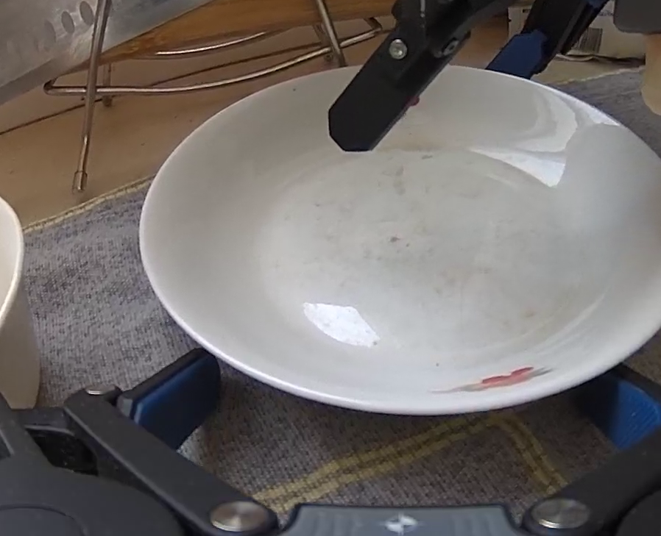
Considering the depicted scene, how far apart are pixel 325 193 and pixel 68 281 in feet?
0.350

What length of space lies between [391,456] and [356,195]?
0.108 meters

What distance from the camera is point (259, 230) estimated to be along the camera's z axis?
0.196 m

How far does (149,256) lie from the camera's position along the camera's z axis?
5.98 inches

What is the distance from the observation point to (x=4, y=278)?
147 mm

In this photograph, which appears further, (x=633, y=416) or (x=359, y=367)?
(x=359, y=367)

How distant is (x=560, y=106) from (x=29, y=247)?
0.765 feet

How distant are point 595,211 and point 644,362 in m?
0.062

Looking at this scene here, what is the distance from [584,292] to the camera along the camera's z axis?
16.1cm

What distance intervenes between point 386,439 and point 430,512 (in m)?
0.079

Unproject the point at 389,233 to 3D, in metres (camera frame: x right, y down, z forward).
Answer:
(0.021, -0.012, 0.195)

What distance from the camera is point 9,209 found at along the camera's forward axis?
0.457 ft

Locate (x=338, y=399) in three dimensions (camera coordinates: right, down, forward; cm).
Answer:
(0.1, 2.7, 11.2)

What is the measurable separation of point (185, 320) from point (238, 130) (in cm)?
10.6

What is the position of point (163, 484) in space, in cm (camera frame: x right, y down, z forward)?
(-2.5, 3.1, 7.3)

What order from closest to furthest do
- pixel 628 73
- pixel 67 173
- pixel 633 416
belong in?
pixel 633 416, pixel 67 173, pixel 628 73

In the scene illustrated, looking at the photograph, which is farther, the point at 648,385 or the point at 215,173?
the point at 215,173

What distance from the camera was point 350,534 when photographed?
0.061m

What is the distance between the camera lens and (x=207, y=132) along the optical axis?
20.5 cm

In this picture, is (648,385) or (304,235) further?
(304,235)

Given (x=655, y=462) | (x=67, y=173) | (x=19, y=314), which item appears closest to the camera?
(x=655, y=462)

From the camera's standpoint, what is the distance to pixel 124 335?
0.568ft

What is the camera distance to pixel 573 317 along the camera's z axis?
0.153 metres
